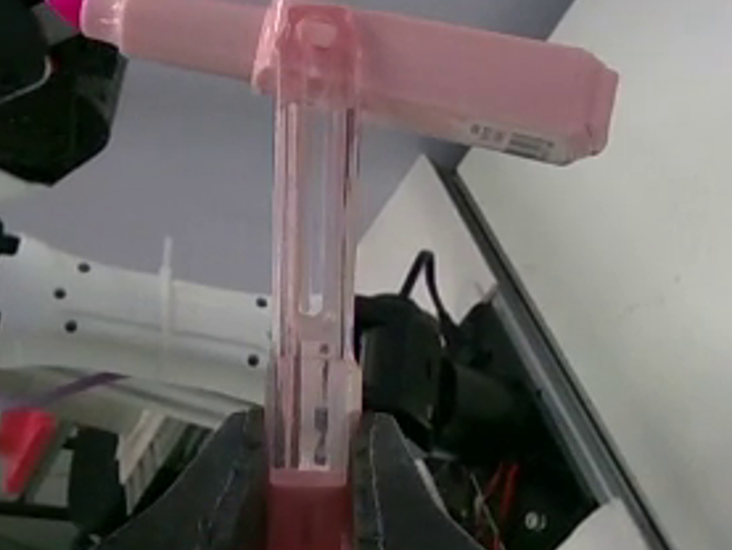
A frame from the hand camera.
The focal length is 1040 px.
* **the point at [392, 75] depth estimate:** 141 mm
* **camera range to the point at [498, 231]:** 780 mm
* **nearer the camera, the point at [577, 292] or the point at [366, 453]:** the point at [366, 453]
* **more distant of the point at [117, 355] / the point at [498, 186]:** the point at [498, 186]
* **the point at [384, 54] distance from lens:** 141 mm
